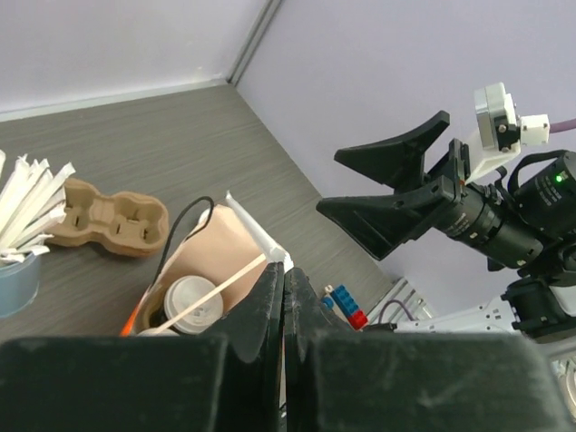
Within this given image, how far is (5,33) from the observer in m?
0.619

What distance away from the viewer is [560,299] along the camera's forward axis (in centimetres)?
54.1

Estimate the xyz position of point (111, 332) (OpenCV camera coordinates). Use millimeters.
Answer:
(-278, 183, 611)

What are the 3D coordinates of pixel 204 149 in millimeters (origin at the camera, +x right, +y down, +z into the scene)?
(-197, -157, 924)

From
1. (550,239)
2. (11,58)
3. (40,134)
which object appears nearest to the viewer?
(550,239)

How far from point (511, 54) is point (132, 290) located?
2.601 feet

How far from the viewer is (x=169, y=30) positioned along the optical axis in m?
0.839

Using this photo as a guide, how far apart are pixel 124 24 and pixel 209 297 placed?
573 millimetres

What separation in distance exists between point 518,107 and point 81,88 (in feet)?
2.840

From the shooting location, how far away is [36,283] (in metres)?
0.564

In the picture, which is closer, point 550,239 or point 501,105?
point 501,105

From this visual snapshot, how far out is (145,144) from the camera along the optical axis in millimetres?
842

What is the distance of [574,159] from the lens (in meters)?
0.326

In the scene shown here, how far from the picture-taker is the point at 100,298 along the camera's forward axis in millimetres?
630

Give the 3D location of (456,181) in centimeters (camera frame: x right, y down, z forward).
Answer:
(13.9, -2.8, 32.2)

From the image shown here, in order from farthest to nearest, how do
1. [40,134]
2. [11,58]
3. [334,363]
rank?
[40,134], [11,58], [334,363]

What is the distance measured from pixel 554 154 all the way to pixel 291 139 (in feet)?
2.579

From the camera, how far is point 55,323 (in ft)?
1.898

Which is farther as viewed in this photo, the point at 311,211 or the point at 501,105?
the point at 311,211

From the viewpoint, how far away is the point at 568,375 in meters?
0.765

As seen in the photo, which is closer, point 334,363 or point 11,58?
point 334,363

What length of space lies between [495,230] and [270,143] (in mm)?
764

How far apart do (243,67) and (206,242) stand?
702mm
